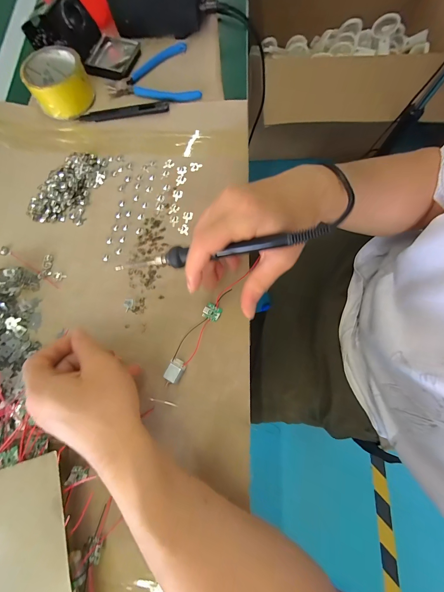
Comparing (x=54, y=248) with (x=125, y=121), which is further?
(x=125, y=121)

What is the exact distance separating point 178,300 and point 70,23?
0.444 m

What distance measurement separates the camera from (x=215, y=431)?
278mm

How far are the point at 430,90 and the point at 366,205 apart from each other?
2.216 ft

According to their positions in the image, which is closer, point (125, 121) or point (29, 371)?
point (29, 371)

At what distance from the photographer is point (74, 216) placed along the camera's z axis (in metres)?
0.334

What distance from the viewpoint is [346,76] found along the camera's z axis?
3.014 ft

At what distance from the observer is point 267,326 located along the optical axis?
45.0cm

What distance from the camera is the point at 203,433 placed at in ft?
0.908

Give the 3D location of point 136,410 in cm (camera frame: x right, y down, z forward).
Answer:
(-7.2, 9.4, 21.0)

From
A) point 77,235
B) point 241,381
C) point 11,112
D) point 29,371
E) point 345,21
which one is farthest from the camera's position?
point 345,21

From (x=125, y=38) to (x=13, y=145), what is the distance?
25.8 cm

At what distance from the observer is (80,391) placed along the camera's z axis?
19.4 cm

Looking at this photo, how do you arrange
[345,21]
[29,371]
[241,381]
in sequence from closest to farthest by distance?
[29,371]
[241,381]
[345,21]

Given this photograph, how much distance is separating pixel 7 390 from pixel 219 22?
2.080 feet

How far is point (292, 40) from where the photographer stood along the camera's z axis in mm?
1077

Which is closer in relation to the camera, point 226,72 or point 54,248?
point 54,248

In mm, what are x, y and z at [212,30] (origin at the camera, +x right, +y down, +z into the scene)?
(-18, -452, 415)

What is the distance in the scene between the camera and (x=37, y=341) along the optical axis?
11.67 inches

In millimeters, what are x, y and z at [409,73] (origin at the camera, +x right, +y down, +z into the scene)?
(636, -766, 887)

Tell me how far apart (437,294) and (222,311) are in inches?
9.18

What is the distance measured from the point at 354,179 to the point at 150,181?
257 mm

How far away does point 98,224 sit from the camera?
1.088ft
